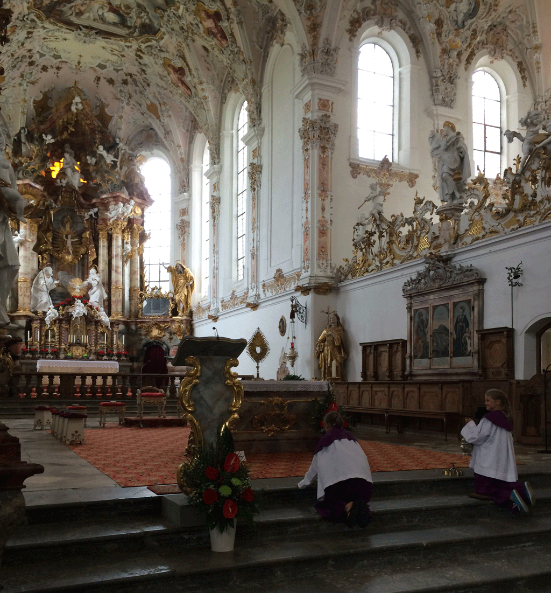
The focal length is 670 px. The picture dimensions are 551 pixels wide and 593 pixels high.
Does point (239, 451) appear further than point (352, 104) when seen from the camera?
No

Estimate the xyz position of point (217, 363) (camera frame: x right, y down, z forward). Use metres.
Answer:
(-0.58, 0.68, 6.75)

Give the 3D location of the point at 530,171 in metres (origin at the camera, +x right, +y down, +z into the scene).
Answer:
(4.90, -2.41, 12.87)

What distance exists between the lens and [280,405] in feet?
32.2

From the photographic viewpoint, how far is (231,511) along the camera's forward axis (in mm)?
5352

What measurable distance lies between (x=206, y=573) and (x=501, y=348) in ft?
30.3

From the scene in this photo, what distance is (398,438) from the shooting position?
490 inches

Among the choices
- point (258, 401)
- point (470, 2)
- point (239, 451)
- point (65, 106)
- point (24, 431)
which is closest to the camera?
point (239, 451)

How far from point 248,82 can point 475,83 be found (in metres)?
7.34

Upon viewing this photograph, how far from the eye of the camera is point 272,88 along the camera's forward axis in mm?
21734

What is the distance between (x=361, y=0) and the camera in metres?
19.1

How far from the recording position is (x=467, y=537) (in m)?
6.12

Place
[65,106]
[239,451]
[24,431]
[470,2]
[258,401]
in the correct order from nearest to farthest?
1. [239,451]
2. [258,401]
3. [24,431]
4. [470,2]
5. [65,106]

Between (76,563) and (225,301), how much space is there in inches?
785

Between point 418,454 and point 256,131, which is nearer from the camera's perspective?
point 418,454

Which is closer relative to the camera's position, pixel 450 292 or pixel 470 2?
pixel 450 292

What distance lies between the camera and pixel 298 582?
5.27 m

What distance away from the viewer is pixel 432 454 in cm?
962

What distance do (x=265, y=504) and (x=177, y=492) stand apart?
943 mm

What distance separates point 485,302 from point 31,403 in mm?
12297

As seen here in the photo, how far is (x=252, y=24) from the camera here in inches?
846

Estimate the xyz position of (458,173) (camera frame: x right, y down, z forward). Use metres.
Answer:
(3.98, -2.69, 14.59)

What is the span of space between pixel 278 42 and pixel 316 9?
251 cm
